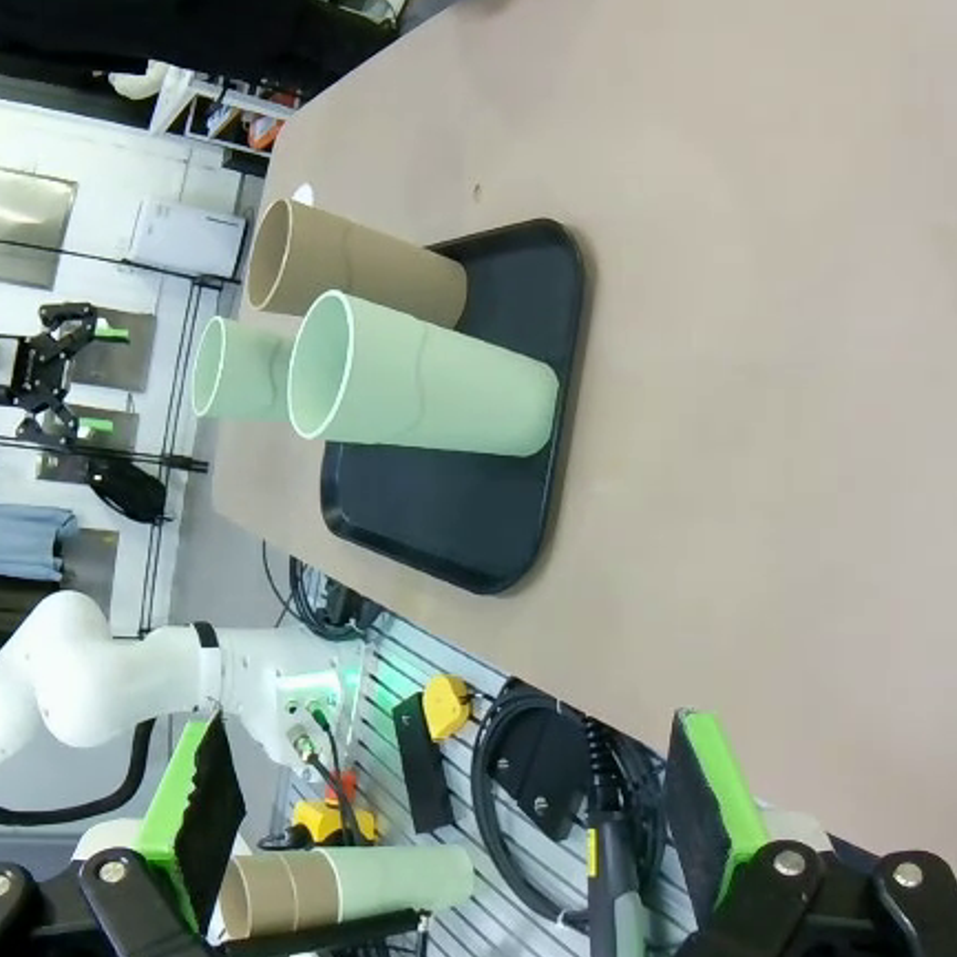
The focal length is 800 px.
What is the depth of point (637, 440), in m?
0.46
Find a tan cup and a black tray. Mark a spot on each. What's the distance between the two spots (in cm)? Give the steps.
Tan cup: pixel (310, 250), depth ≈ 53.1 cm
Black tray: pixel (463, 516), depth ≈ 59.4 cm
Difference in the image plane ≈ 21.3 cm
Depth difference = 59.4 − 53.1 = 6.3 cm
Straight-line distance = √(difference in the image plane² + depth difference²) = √(21.3² + 6.3²) = 22.2 cm
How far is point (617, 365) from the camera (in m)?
0.48
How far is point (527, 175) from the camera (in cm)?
57.1
